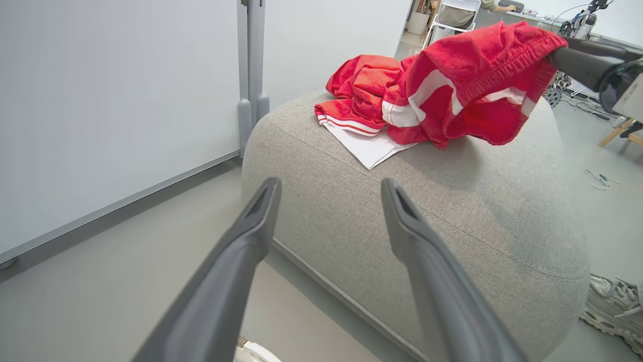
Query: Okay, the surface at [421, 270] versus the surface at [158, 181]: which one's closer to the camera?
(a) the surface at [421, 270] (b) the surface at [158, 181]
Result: a
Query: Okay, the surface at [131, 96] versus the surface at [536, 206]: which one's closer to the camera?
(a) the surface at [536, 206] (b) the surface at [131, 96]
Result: a
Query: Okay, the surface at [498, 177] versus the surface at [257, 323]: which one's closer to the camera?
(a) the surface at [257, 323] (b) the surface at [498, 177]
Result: b
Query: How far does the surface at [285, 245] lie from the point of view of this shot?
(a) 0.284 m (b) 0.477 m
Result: b
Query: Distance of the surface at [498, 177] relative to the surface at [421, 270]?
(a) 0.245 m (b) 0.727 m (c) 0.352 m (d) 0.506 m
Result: c
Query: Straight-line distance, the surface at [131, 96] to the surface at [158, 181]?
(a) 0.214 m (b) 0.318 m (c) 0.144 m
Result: a
